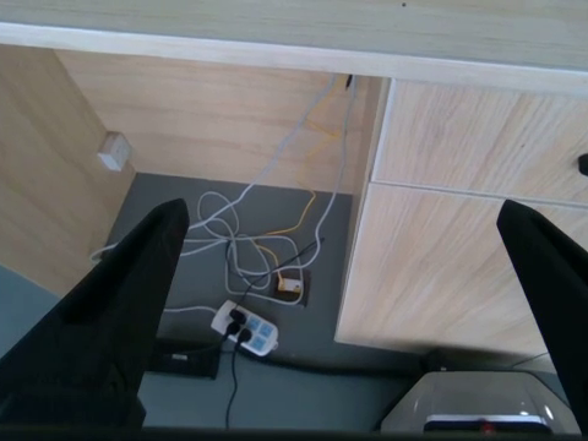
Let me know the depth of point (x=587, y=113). approximately 27.1 cm
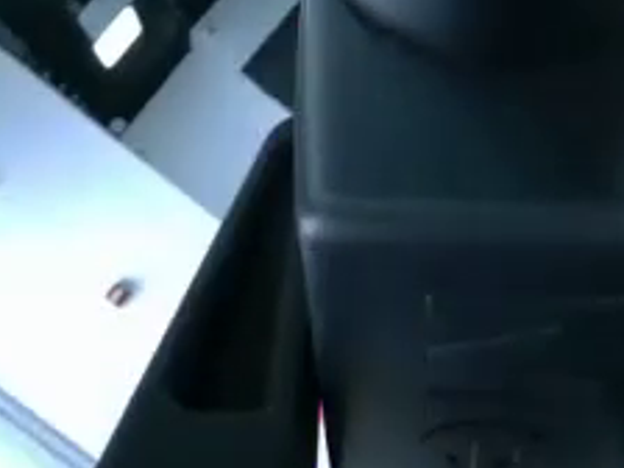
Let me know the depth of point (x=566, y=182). approximately 6.6 cm
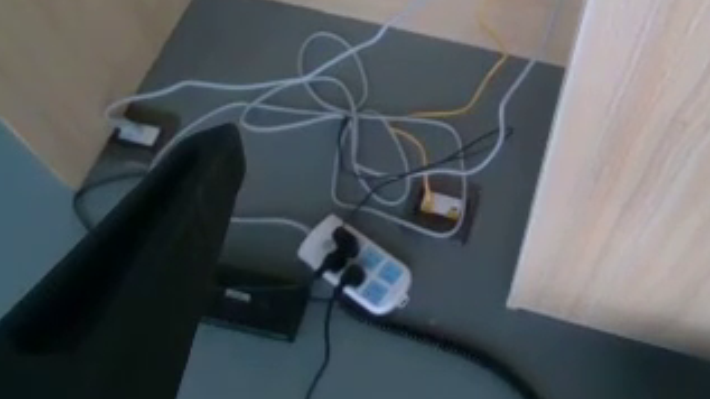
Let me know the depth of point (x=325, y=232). approximately 110.7 cm
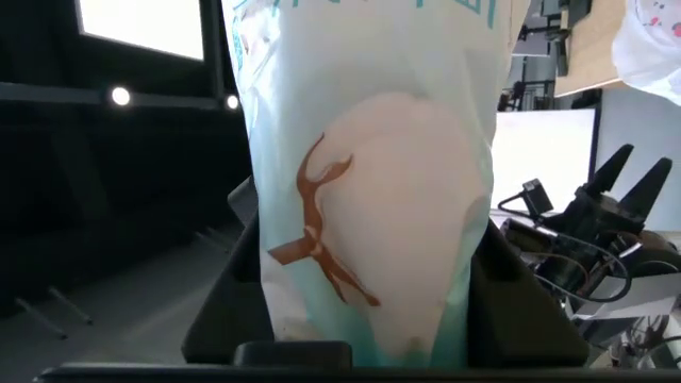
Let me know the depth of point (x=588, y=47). approximately 94.4 cm
